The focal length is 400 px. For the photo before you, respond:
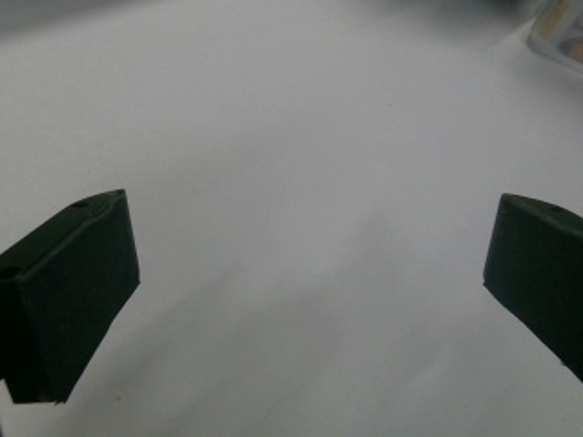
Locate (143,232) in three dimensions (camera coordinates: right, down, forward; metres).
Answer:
(-0.052, 0.005, 0.136)

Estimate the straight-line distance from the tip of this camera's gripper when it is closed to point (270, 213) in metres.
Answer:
0.04

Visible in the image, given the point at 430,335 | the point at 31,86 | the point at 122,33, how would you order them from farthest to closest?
the point at 122,33
the point at 31,86
the point at 430,335

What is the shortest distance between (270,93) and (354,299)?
0.10 metres

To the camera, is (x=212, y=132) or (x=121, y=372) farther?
(x=212, y=132)

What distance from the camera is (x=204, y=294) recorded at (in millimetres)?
128

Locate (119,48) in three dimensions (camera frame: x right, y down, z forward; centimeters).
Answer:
(-8.1, -8.0, 18.3)

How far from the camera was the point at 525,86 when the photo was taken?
0.703 feet

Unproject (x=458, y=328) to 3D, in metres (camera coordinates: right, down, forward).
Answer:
(0.056, 0.037, 0.135)

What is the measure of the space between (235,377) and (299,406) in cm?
2.0

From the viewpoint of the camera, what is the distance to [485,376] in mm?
127

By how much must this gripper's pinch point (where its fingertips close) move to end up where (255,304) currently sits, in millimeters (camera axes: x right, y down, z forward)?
(-19, 26, 17)

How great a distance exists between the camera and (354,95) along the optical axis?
0.19 meters

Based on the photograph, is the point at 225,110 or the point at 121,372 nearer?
the point at 121,372

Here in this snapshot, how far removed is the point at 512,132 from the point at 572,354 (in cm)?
14.8

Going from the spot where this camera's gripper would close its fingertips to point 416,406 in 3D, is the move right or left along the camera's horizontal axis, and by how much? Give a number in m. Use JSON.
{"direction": "right", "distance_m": 0.030}

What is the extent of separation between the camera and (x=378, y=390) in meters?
0.12

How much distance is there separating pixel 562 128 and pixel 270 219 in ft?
0.53

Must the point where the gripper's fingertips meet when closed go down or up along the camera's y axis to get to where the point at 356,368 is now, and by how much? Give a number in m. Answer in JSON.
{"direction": "down", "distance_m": 0.044}

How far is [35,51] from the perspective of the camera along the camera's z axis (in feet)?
0.57

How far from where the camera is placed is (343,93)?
0.19 meters

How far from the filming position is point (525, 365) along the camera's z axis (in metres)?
0.13

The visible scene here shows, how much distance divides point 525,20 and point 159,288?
0.890ft

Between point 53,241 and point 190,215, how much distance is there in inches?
2.93

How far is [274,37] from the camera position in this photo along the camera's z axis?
204 mm

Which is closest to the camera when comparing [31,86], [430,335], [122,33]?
[430,335]

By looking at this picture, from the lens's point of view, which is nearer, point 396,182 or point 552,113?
point 396,182
